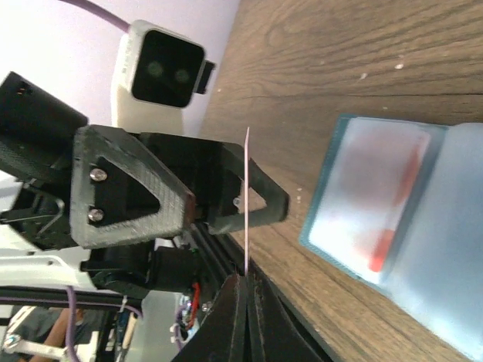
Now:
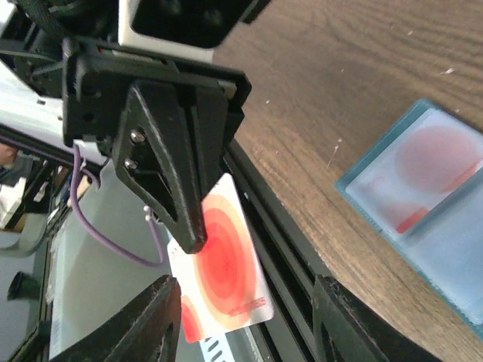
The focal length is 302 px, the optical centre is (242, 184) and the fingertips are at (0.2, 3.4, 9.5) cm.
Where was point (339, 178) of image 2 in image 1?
[302, 230]
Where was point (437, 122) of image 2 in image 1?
[362, 128]
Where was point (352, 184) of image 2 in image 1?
[314, 231]
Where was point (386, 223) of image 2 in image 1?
[358, 265]
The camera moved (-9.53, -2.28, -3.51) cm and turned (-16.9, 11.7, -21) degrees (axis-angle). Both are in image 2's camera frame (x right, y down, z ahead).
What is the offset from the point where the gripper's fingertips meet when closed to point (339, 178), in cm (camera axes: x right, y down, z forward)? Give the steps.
Match in image 1: (302, 230)
Lens distortion: small
Corrected for the turn = (302, 230) rotated by (16.9, -11.7, 21) degrees = (236, 149)
Parallax in x = 236 − 339 = -103 px
Pixels from centre = 236 − 242 = -6 px
Depth = (focal length × move right − pixels from centre × move ahead) ÷ parallax = (302 × (-9.53) − (-6) × (-3.51)) ÷ (-103) = (-2878.06 − 21.06) ÷ (-103) = -2899.12 ÷ (-103) = 28.1 cm
Right of the camera = (x − centre x) × depth ÷ focal length = (339 − 242) × 28.1 ÷ 302 = 9.0 cm
Down from the camera = (y − centre y) × depth ÷ focal length = (178 − 184) × 28.1 ÷ 302 = -0.6 cm
From the fingertips = (right, down, depth) − fingertips = (9.0, -0.6, 28.1) − (0.2, 3.4, 9.5) = (8.8, -4.0, 18.6) cm
Between the fingers? no
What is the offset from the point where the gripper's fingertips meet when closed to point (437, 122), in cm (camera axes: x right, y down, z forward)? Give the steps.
Match in image 1: (362, 128)
Lens distortion: small
Corrected for the turn = (362, 128) rotated by (16.9, -11.7, 21) degrees = (331, 75)
Parallax in x = 331 − 437 = -106 px
Pixels from centre = 331 − 242 = 89 px
Depth = (focal length × move right − pixels from centre × move ahead) ÷ parallax = (302 × (-9.53) − 89 × (-3.51)) ÷ (-106) = (-2878.06 − (-312.39)) ÷ (-106) = -2565.67 ÷ (-106) = 24.2 cm
Right of the camera ≈ 15.9 cm
Down from the camera ≈ -5.0 cm
From the fingertips = (right, down, depth) − fingertips = (15.9, -5.0, 24.2) − (0.2, 3.4, 9.5) = (15.7, -8.4, 14.7) cm
Between the fingers? no
